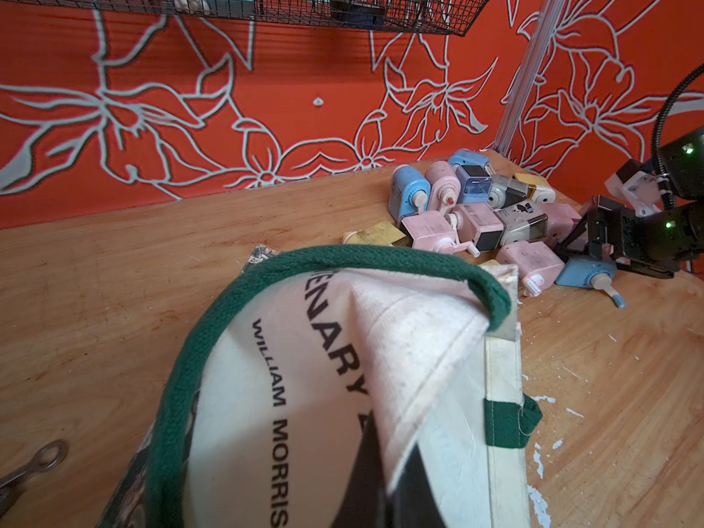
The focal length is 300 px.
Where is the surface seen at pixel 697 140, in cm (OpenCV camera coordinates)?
(35.4, -11.8, 26.2)

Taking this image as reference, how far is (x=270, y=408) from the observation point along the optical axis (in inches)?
4.81

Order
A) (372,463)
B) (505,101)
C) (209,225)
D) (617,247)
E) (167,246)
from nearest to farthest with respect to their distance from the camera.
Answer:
(372,463) → (617,247) → (167,246) → (209,225) → (505,101)

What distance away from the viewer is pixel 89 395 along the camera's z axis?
1.040ft

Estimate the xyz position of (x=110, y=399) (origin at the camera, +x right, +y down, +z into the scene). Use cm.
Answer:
(-23.0, 12.2, 31.5)

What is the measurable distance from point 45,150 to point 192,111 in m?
0.195

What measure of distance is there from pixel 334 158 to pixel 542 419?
56.7 cm

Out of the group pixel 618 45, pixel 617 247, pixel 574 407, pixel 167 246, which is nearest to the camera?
pixel 574 407

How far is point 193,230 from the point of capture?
49.2 centimetres

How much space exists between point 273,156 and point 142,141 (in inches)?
7.99

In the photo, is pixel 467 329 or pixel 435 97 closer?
pixel 467 329

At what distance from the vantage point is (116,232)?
48.0 cm

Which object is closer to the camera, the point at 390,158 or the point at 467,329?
the point at 467,329

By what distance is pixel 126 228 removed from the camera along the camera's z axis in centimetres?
48.9

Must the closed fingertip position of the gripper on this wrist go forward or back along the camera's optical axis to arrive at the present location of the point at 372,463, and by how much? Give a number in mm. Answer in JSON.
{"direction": "back", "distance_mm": 22}

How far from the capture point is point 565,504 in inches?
10.04

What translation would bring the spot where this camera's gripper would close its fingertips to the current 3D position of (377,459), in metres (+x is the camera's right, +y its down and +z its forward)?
(-0.003, 0.000, -0.018)

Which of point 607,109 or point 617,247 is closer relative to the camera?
point 617,247

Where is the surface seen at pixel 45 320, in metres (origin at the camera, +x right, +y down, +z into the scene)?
(-0.342, 0.059, 0.372)

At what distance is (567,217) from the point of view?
0.477 metres

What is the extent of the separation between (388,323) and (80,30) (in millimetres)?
551

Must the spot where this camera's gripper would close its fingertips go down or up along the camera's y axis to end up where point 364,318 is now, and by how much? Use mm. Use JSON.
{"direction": "up", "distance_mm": 30}

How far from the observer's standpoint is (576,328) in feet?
1.265

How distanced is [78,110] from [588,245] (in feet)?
2.465

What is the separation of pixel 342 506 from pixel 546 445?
325 millimetres

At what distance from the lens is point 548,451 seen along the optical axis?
0.284 m

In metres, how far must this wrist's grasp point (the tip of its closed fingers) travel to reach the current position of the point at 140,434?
0.298
